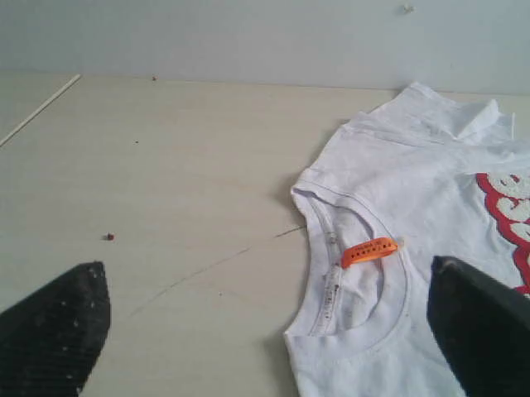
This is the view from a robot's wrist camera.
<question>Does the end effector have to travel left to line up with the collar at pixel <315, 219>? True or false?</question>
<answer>False.</answer>
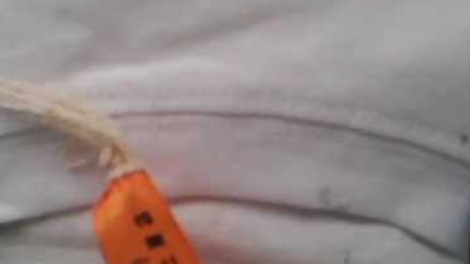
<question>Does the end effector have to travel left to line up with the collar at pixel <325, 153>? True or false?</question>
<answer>False.</answer>
